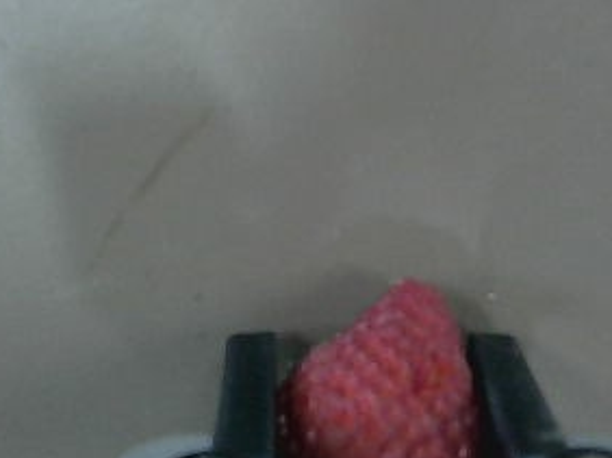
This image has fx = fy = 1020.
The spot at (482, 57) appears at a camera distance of 13.9 cm.
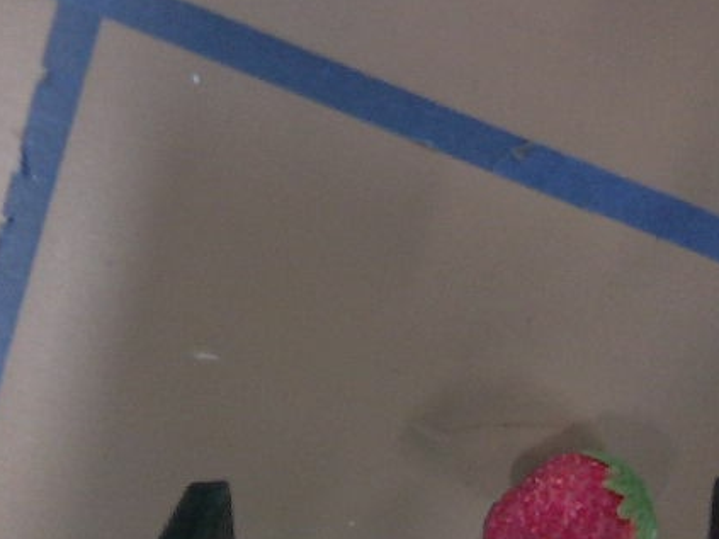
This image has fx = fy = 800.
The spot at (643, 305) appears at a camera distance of 18.4 cm.
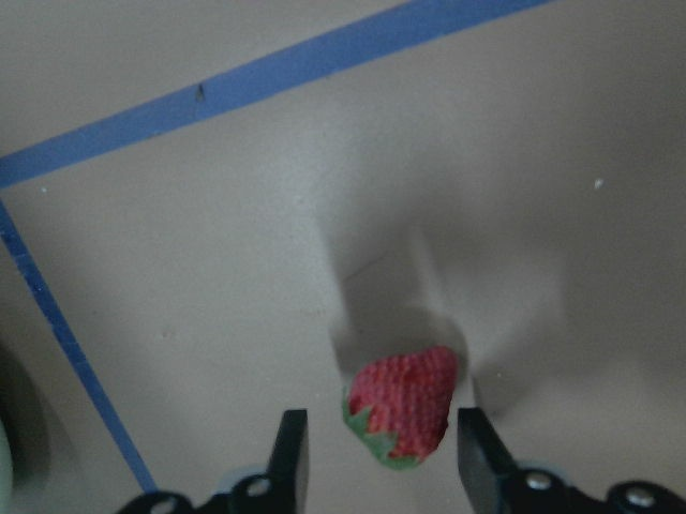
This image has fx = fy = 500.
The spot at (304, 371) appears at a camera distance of 17.3 cm.
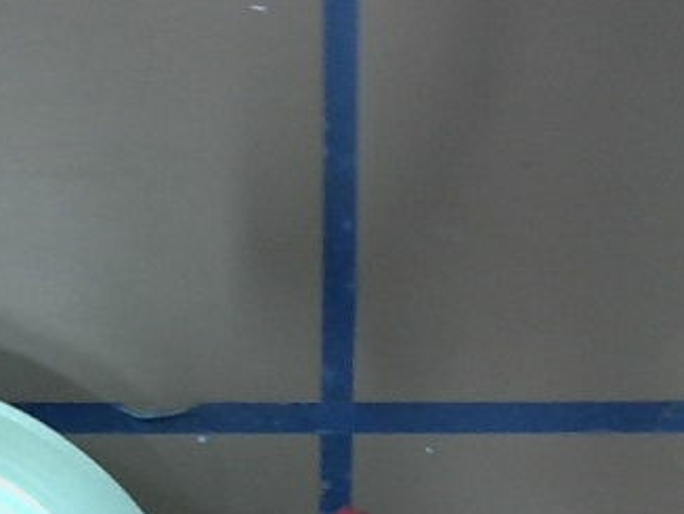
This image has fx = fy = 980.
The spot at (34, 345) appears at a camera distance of 27.4 cm.
